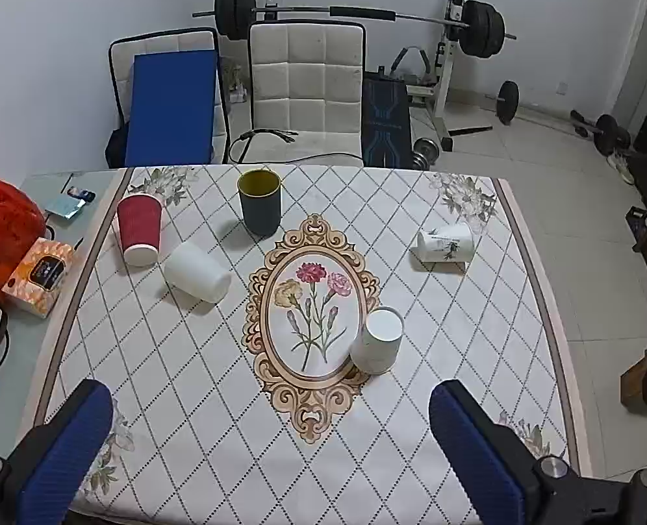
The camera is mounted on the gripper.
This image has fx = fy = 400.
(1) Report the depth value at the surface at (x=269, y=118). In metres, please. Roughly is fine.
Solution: 1.38 metres
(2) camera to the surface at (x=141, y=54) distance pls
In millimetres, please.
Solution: 1135 millimetres
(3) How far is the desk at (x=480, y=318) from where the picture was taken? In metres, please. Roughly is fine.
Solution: 0.62 metres
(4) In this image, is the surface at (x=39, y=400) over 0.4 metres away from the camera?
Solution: yep
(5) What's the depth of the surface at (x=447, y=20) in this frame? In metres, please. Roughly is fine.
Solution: 1.77 metres
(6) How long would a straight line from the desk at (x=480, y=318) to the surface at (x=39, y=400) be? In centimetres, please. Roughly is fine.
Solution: 72 centimetres
